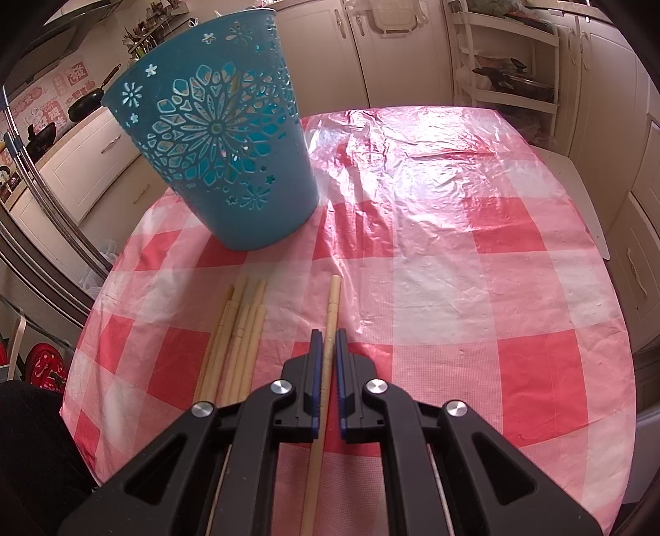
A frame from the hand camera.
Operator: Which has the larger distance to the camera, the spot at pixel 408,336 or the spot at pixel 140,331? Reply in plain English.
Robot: Looks like the spot at pixel 140,331.
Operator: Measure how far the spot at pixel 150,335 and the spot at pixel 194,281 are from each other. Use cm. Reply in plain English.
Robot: Looks like 6.3 centimetres.
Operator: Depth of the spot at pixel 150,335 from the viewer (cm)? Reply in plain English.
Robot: Approximately 17.4 centimetres.
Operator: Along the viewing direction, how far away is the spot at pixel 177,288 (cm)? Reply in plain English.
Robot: Looks like 19.7 centimetres.
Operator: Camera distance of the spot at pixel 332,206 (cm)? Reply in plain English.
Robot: The spot at pixel 332,206 sits about 20.5 centimetres away.
